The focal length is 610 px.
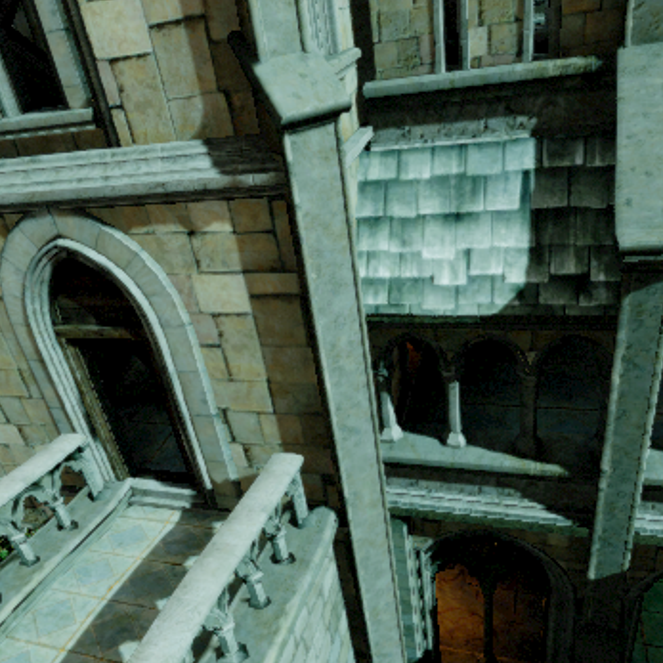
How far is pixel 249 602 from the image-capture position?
6320mm

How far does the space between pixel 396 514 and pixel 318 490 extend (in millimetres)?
2035

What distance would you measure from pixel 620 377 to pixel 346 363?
3.15 metres

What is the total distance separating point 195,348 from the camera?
696 centimetres

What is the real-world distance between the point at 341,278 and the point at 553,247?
2617mm

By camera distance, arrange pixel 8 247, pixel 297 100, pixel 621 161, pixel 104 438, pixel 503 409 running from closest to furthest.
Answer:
1. pixel 297 100
2. pixel 621 161
3. pixel 8 247
4. pixel 104 438
5. pixel 503 409

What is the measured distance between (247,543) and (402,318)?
3.32m

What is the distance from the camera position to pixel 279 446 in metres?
7.44

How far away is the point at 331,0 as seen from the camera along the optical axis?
662 centimetres

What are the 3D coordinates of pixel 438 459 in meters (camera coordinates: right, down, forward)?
(1.47, 1.80, 8.51)

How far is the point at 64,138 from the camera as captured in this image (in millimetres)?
6415

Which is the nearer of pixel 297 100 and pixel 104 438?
pixel 297 100

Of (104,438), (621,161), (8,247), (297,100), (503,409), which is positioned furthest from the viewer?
(503,409)

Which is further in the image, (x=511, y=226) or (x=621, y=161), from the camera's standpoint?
(x=511, y=226)

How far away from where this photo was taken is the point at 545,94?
285 inches

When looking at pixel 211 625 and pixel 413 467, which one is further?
pixel 413 467

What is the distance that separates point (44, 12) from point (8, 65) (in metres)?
0.93

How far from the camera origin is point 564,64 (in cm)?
690

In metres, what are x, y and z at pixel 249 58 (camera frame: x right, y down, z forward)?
(-0.70, -2.28, 5.21)

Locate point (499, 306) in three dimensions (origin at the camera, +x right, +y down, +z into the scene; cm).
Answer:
(191, -26, 712)

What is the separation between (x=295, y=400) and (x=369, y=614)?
3.61 m

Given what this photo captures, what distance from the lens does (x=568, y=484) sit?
8301 millimetres

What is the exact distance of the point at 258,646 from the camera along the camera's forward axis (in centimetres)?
579
